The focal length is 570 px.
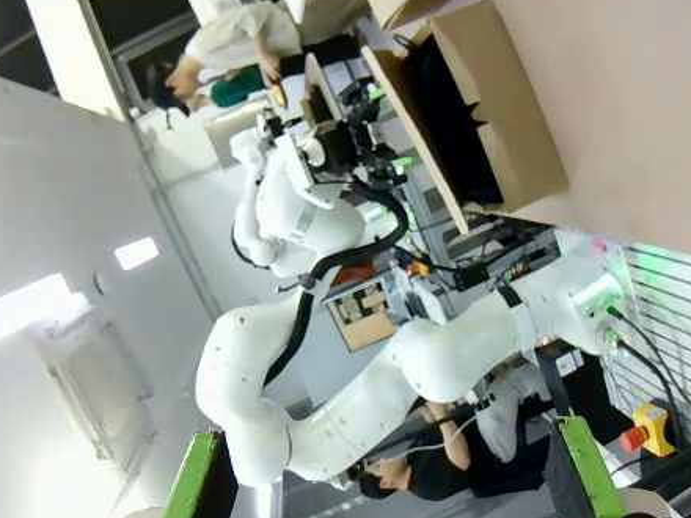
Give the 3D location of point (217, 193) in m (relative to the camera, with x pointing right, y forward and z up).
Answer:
(-1.393, 6.120, 0.718)

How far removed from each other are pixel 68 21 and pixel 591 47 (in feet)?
20.795

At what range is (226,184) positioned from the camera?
6.137m

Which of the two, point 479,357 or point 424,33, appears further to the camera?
point 479,357

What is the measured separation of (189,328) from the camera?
16.419 ft

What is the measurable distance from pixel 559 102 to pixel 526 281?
0.415 metres

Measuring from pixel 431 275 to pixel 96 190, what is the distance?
3094mm

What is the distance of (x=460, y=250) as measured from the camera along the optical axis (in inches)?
117.01

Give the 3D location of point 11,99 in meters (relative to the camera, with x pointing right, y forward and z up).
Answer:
(-2.402, 3.545, 1.184)

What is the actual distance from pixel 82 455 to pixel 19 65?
15.522 ft

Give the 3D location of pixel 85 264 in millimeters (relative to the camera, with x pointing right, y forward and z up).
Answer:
(-1768, 3629, -18)

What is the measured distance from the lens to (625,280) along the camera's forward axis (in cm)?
84.5

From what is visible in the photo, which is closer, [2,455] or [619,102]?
[619,102]

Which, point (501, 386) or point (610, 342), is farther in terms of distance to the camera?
point (501, 386)

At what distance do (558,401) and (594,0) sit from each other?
6.978 ft

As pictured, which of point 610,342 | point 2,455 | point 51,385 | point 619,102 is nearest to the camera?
point 619,102

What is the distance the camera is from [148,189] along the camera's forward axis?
5708mm

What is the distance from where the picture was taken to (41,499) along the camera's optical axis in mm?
2094

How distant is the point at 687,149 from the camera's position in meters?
0.400

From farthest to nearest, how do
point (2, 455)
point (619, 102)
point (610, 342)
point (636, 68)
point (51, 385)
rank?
point (51, 385), point (2, 455), point (610, 342), point (619, 102), point (636, 68)

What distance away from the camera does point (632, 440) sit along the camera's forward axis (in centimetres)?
86.4

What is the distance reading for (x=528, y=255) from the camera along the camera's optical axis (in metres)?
2.568

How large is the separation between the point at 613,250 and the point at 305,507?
4819mm
